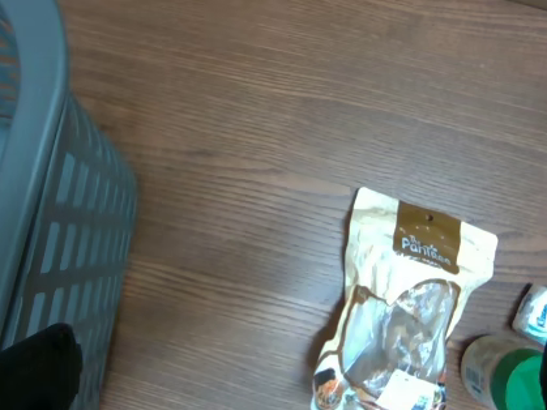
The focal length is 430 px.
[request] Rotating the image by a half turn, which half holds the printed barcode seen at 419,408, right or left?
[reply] left
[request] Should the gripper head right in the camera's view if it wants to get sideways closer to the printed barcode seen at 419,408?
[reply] yes
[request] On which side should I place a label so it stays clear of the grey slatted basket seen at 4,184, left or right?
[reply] right
